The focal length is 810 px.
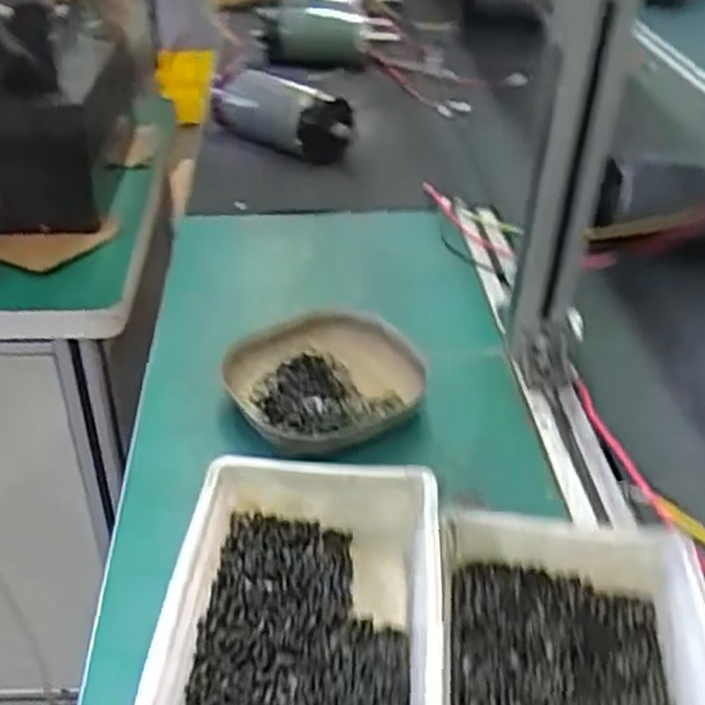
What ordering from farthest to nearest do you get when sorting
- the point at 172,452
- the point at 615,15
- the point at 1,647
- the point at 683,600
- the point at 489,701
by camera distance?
the point at 1,647 → the point at 172,452 → the point at 615,15 → the point at 683,600 → the point at 489,701

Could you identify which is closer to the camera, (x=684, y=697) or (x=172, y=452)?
(x=684, y=697)

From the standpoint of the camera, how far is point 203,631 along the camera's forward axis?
435 mm

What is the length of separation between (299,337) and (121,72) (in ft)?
1.744

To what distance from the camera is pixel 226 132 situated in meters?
1.034

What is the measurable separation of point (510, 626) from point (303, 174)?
70.9 centimetres

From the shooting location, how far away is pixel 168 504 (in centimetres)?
54.0

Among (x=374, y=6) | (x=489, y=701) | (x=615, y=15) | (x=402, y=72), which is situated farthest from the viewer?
(x=374, y=6)

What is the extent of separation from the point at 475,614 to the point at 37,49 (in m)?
0.604

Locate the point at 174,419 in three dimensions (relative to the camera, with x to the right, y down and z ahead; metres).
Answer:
(-0.134, 0.050, 0.609)

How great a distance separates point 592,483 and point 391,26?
1076mm

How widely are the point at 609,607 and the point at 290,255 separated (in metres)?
0.476

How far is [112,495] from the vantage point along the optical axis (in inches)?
32.05

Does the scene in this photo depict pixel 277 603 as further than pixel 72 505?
No

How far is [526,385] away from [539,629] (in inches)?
9.29

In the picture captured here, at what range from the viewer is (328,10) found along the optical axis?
4.351 feet

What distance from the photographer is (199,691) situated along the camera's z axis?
40.6 centimetres

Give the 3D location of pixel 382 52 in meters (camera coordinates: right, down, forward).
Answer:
(0.046, -0.463, 1.285)

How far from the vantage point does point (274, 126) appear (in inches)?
38.90

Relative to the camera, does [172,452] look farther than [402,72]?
No

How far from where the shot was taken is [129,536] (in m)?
0.515

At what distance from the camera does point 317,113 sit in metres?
0.954

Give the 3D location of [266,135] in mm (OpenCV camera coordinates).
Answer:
(-105, -263, 1000)
